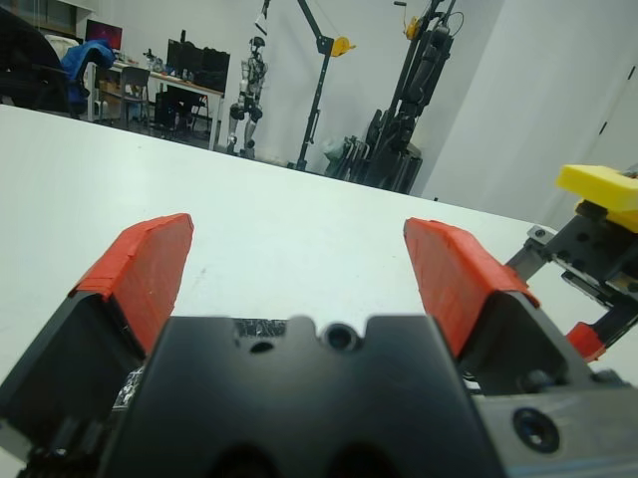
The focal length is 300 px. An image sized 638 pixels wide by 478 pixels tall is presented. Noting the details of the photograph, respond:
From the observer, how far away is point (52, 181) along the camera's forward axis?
1.082 feet

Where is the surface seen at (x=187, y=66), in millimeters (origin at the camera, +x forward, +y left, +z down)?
(2995, 1123, -1848)

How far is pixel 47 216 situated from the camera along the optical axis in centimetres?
27.2

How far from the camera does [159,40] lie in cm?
318.6

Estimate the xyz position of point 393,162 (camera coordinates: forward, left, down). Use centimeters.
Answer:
(201.5, -62.6, -59.0)

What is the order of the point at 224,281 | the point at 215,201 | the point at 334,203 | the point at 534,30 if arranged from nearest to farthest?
the point at 224,281 < the point at 215,201 < the point at 334,203 < the point at 534,30

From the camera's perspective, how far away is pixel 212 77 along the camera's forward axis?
9.874ft

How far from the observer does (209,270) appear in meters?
0.268

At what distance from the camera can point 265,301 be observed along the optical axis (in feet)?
0.833

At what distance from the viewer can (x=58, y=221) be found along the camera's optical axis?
27.1 cm

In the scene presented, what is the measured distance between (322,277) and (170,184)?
9.95 inches

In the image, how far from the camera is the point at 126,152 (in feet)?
1.544

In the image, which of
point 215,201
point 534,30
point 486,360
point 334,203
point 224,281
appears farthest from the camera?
point 534,30

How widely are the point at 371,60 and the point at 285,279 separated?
3.287m

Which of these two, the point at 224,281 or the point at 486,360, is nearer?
the point at 486,360

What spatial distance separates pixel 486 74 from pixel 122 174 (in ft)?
10.264

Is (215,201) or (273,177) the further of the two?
(273,177)

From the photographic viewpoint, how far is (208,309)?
22.7 cm

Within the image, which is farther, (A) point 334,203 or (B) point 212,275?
(A) point 334,203

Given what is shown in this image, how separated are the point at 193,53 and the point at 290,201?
3.258 meters

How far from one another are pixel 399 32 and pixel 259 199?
126.99 inches

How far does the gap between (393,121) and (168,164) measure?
5.753ft

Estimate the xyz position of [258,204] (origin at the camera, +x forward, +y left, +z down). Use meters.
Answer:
(0.436, 0.060, -0.067)
